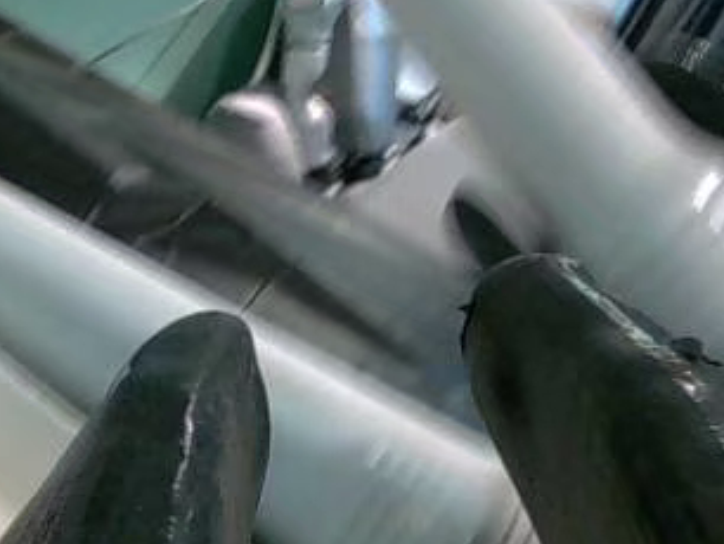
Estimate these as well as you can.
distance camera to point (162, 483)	6.7 cm
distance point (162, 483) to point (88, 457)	0.8 cm
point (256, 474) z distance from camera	8.6 cm
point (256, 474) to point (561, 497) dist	2.6 cm
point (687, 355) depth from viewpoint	7.9 cm
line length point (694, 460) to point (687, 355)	1.4 cm
